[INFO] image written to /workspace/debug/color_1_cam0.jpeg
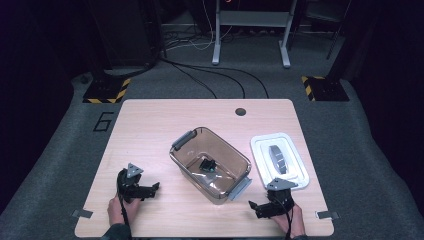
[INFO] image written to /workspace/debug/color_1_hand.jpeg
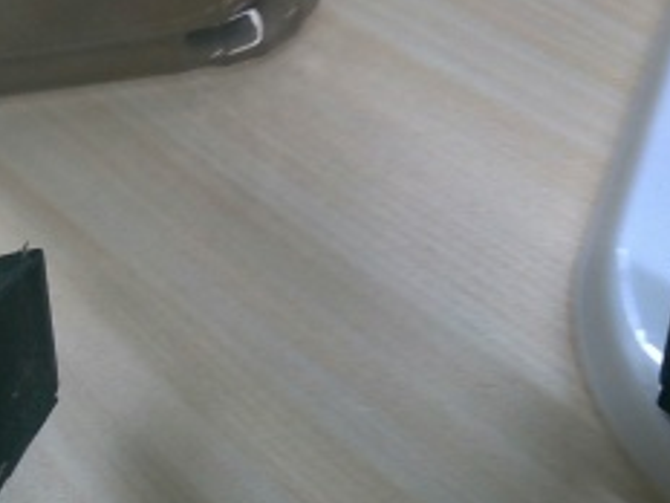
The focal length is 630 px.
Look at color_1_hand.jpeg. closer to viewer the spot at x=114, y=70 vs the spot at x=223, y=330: spot at x=223, y=330
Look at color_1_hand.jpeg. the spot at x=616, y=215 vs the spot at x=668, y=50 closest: spot at x=616, y=215
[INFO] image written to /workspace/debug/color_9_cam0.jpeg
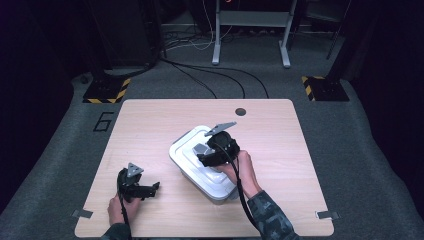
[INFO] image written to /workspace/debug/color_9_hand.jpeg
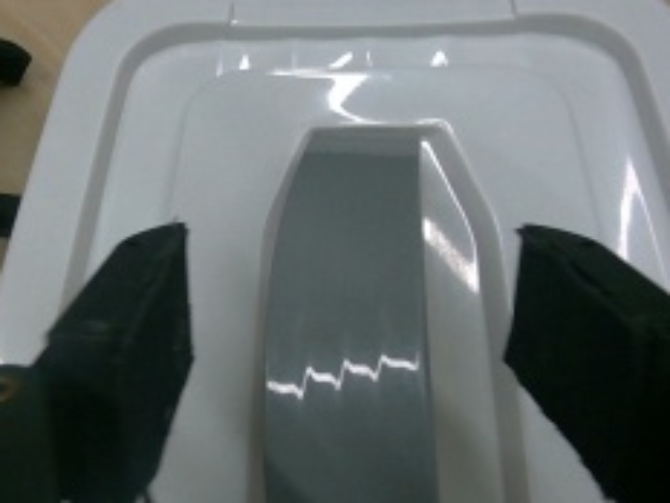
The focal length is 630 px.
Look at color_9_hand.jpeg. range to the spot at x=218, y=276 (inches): 6
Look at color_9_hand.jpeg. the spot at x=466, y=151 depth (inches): 7
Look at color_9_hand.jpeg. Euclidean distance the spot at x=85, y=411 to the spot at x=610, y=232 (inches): 5
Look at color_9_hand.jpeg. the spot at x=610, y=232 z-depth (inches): 6
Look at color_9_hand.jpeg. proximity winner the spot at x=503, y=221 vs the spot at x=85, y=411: spot at x=85, y=411
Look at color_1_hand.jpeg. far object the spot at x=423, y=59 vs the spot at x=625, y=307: spot at x=423, y=59
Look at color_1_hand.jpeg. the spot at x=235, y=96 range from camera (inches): 6
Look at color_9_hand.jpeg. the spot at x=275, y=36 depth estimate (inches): 7
